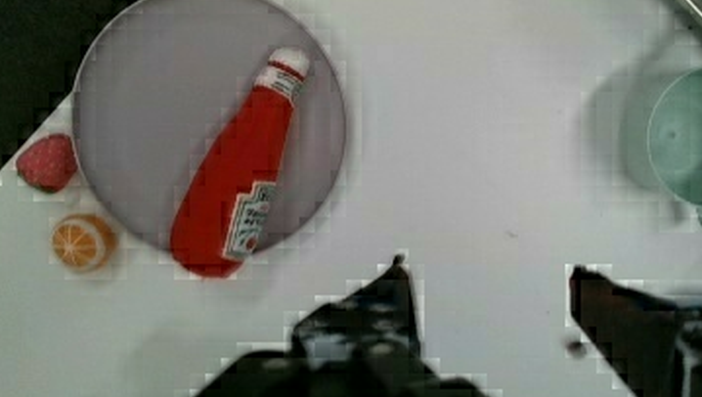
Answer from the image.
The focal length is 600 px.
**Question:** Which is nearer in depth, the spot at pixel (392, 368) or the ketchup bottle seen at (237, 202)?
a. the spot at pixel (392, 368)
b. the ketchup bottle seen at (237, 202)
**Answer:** a

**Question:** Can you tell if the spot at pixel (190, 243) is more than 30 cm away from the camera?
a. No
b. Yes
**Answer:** b

